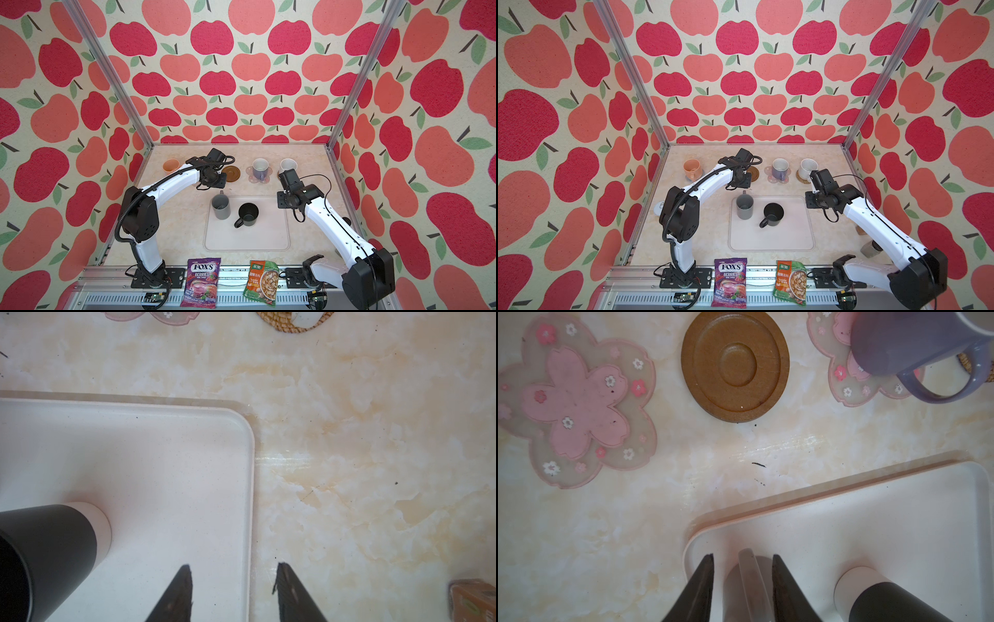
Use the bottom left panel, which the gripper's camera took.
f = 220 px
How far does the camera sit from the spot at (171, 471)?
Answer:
about 0.226 m
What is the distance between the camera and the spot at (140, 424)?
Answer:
about 0.222 m
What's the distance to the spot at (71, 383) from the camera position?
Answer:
about 0.217 m
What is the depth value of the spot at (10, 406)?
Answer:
about 0.211 m
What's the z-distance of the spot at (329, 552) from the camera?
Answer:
about 0.245 m
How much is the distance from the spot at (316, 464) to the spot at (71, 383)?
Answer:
about 0.276 m
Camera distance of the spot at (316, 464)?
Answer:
about 0.240 m
